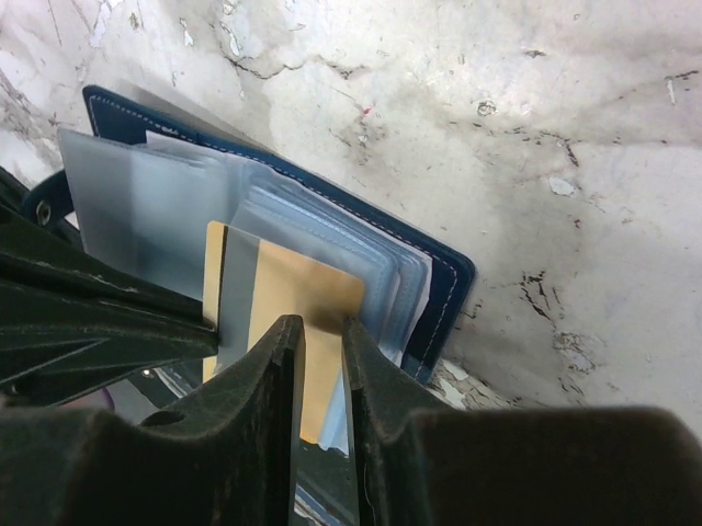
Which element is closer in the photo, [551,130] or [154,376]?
[551,130]

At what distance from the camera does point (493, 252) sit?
120 mm

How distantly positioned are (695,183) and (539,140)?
0.03 metres

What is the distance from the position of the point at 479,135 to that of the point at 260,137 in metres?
0.07

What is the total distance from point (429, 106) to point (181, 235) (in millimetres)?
99

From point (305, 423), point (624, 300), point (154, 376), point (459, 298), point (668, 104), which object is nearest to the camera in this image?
point (668, 104)

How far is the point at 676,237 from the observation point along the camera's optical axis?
0.306 ft

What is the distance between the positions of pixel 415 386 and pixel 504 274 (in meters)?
0.05

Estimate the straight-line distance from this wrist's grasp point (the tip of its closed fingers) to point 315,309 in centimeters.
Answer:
0.7

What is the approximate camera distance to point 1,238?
0.14m

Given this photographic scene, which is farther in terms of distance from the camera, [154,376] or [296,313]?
[154,376]

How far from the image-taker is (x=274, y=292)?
156 mm

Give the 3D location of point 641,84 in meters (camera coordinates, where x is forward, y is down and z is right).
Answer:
(0.086, -0.032, 0.052)

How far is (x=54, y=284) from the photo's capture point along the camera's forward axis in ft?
0.48

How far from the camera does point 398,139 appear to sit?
0.403 ft

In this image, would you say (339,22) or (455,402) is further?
(455,402)

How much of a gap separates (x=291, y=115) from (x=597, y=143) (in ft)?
0.28

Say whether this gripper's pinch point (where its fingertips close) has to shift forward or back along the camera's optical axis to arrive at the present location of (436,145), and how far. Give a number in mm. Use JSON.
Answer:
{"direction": "back", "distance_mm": 32}

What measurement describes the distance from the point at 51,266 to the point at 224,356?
67 millimetres

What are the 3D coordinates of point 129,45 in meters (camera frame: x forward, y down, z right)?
(0.177, -0.083, -0.084)

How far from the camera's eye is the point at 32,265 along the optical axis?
5.60 inches

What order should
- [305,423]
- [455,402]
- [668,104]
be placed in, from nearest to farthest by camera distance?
1. [668,104]
2. [455,402]
3. [305,423]

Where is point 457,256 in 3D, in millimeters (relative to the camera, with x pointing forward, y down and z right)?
(126, -2, 28)

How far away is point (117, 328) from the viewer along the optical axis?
15.2cm

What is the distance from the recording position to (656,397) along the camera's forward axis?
110 millimetres

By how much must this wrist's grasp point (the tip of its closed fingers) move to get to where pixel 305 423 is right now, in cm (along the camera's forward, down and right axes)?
(3.4, 4.2, -0.9)

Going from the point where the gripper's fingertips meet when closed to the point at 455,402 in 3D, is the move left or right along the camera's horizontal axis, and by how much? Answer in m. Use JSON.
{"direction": "right", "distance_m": 0.042}
